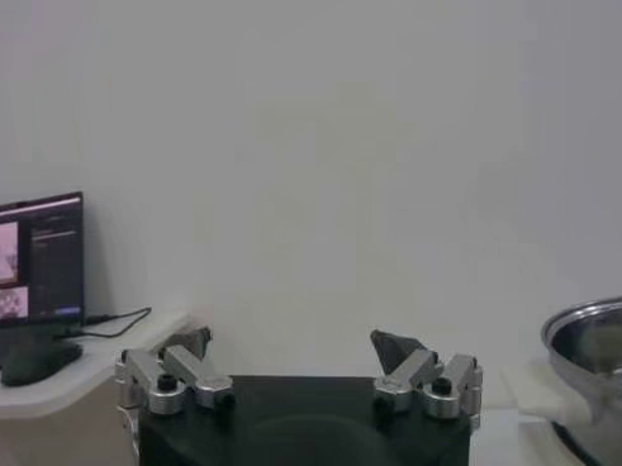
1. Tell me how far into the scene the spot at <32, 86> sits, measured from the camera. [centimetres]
about 81.1 cm
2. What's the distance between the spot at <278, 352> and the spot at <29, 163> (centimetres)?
about 63.8 cm
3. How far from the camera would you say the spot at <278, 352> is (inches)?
about 28.9 in
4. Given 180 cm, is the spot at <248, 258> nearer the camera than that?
yes
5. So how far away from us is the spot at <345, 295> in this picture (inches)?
about 28.0 in
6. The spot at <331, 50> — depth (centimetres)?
about 71.0 cm
